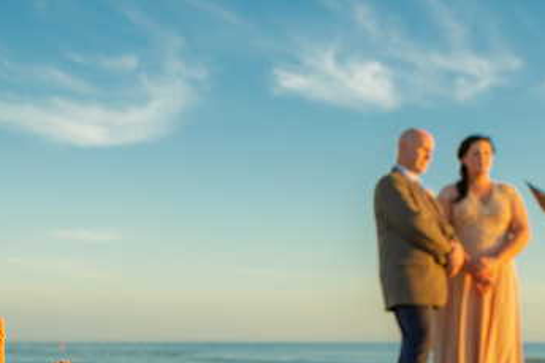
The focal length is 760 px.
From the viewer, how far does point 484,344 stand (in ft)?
19.0

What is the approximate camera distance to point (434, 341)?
618 cm

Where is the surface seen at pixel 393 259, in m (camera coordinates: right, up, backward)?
(0.90, -0.58, -5.56)

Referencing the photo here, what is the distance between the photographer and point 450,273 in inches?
225

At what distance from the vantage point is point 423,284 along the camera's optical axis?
5.48m

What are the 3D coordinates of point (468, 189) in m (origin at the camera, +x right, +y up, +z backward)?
(1.56, -0.06, -5.95)

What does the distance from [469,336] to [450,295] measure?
37 centimetres

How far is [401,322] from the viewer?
18.3 feet

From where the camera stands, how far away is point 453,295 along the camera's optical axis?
597 cm

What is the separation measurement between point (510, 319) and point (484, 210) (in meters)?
0.91

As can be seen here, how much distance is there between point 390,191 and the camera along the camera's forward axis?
5.59 meters

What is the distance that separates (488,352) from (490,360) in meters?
0.06

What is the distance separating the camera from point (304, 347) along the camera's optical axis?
5621 cm

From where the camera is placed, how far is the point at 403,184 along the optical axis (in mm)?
5600

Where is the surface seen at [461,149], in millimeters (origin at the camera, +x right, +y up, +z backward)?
(1514, 255, -5969)
